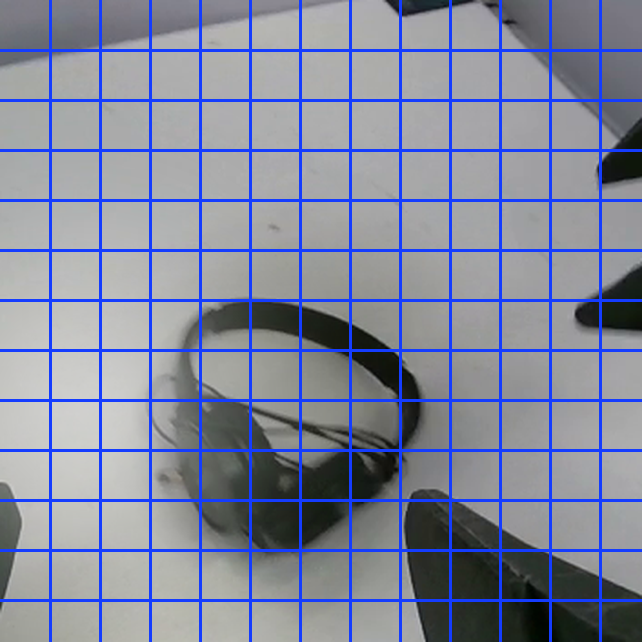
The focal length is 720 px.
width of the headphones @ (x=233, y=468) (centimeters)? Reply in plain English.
The headphones @ (x=233, y=468): about 14.7 centimeters.
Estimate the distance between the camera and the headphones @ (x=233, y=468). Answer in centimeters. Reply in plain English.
36.8 centimeters or so.
